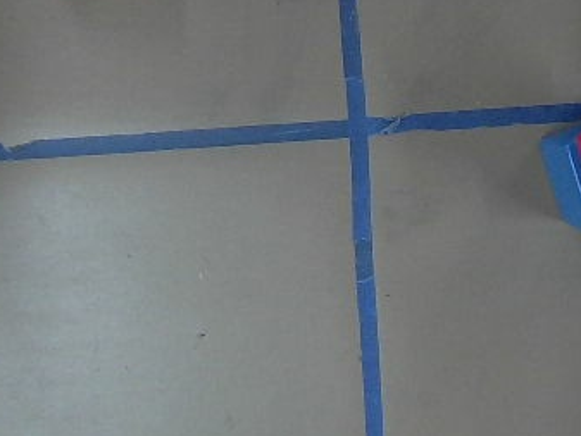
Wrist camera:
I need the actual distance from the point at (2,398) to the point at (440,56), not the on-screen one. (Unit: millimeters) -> Close to 312 millimeters.
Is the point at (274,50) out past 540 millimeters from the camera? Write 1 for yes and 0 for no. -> 0
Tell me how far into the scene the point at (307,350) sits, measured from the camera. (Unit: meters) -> Estimated at 0.453 meters.
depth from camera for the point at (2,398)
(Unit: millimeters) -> Estimated at 464 millimeters.
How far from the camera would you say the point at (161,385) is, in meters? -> Estimated at 0.459 meters.
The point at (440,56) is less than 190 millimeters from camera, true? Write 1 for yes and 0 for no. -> 0
